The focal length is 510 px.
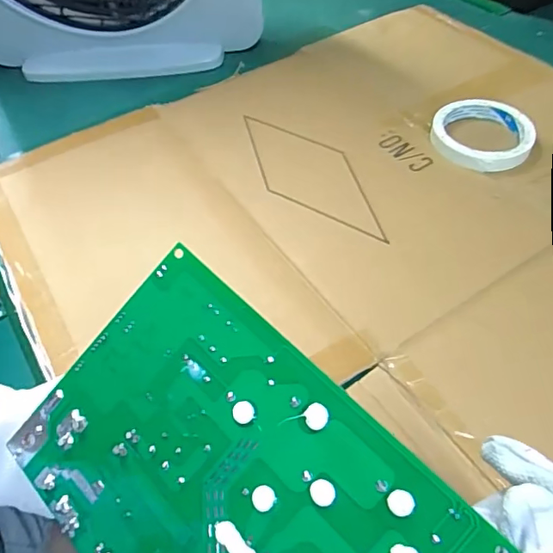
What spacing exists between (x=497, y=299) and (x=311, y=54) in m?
0.401

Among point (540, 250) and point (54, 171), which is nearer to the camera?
point (540, 250)

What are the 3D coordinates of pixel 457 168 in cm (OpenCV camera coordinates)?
(17.3, -10.3, 48.1)

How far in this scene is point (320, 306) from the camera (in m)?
0.396

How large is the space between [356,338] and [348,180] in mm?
172

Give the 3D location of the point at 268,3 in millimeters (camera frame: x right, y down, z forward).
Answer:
(-11, -400, 742)

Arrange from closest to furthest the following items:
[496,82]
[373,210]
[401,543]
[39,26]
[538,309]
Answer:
1. [401,543]
2. [538,309]
3. [373,210]
4. [496,82]
5. [39,26]

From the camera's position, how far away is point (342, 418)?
0.217m

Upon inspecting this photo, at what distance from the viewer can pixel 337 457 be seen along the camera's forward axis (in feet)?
0.698

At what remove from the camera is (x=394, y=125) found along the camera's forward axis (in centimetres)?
52.6

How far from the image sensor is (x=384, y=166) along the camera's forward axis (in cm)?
49.2

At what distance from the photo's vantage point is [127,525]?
232 mm

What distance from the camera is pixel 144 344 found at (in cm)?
25.3

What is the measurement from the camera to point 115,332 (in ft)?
0.851

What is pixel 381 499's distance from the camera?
20.3cm

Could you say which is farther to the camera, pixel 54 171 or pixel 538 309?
pixel 54 171

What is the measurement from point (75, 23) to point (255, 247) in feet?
1.365

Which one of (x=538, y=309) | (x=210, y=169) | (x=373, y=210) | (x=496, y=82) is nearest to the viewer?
(x=538, y=309)

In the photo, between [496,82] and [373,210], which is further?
[496,82]

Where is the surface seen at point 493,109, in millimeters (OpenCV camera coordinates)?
(222, -171, 517)

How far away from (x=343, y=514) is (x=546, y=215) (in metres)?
0.344

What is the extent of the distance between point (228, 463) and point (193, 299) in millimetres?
79

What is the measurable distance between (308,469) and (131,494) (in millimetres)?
86
